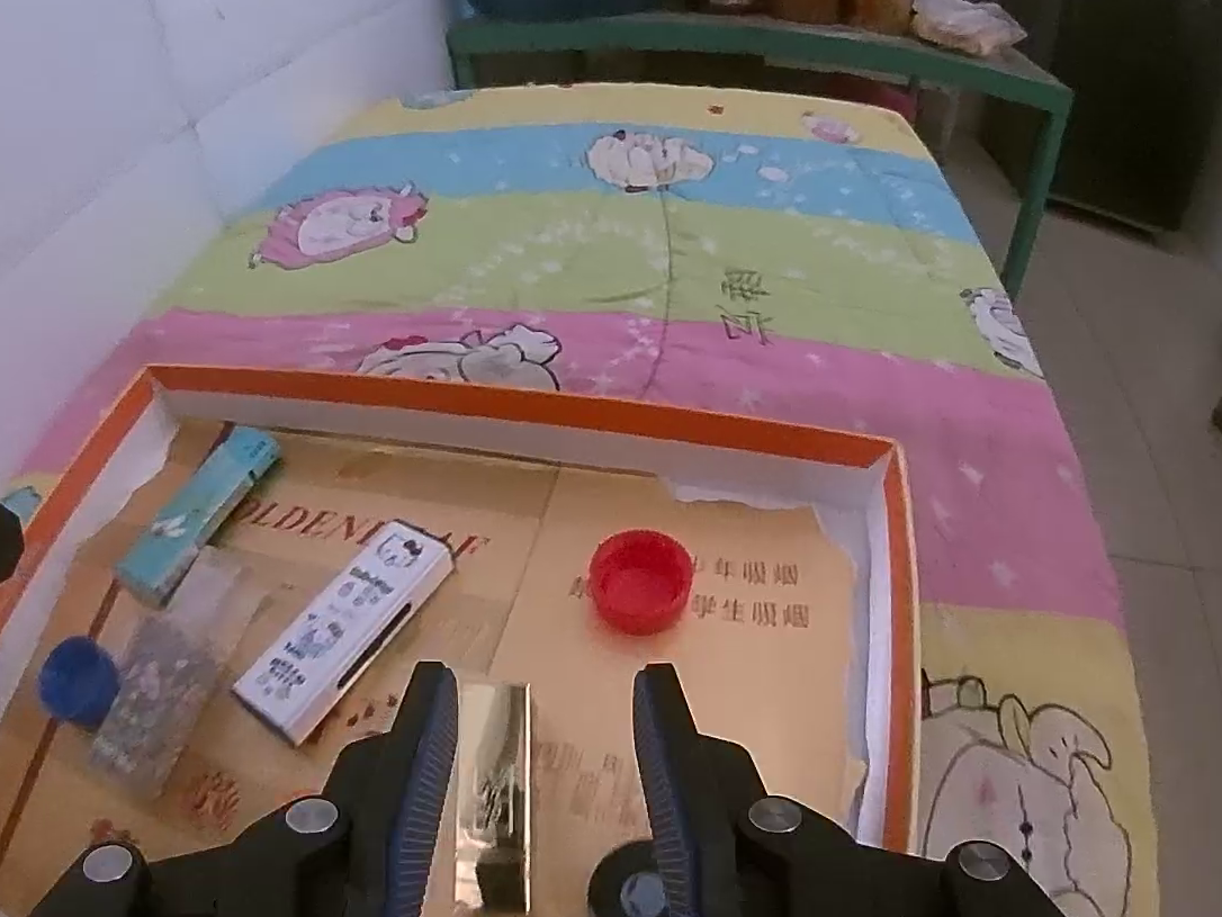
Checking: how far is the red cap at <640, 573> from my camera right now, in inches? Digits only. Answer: 8.3
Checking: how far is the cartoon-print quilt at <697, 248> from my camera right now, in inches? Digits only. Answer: 13.4
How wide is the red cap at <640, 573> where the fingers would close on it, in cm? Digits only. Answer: 3.0
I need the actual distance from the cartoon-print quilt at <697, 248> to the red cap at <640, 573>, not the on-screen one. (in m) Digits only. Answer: 0.207
